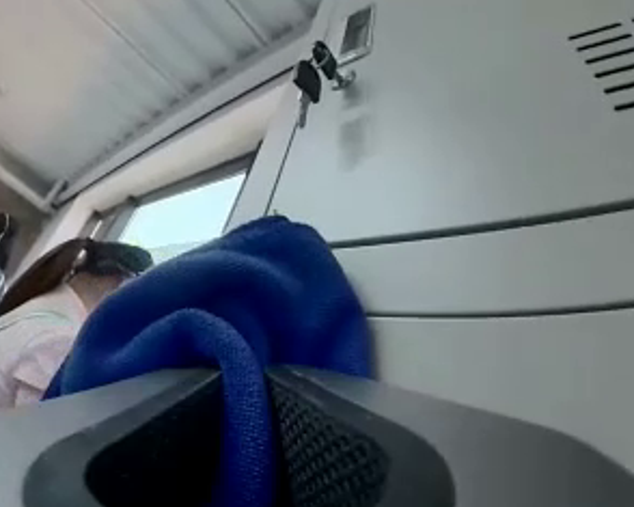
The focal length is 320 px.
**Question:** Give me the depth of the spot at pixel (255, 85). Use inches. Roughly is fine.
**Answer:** 60 inches

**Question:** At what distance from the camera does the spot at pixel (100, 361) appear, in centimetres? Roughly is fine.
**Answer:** 10 centimetres

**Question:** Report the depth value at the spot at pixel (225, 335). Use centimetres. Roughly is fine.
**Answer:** 10 centimetres

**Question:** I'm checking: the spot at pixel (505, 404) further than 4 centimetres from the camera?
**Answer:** yep

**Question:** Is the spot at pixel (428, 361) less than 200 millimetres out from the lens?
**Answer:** yep

